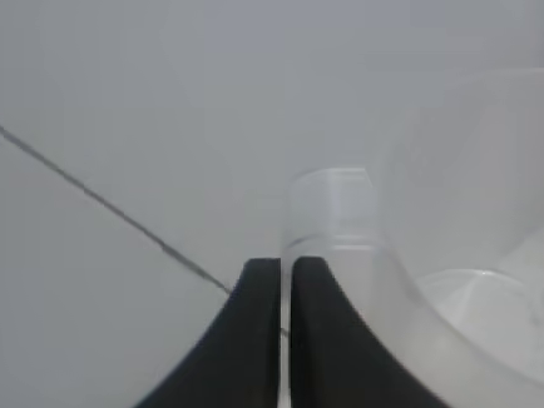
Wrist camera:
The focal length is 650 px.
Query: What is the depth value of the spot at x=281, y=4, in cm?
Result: Around 35.7 cm.
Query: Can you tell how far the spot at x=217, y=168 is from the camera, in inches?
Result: Around 15.5 in.
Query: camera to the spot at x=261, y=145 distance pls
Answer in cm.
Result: Around 39.2 cm.
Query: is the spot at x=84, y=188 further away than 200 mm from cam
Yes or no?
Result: Yes.
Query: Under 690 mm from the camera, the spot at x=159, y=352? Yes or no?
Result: Yes.
